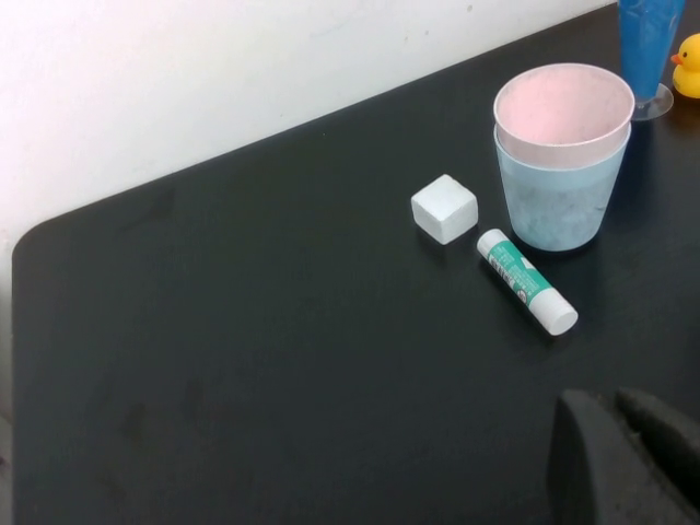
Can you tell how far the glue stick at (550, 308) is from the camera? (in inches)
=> 16.2in
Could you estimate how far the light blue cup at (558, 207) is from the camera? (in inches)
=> 16.6in
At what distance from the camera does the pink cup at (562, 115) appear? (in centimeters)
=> 43.5cm
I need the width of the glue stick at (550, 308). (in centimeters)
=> 2.0cm
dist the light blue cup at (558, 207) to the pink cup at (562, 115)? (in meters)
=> 0.062m
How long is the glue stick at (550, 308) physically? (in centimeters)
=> 8.9cm
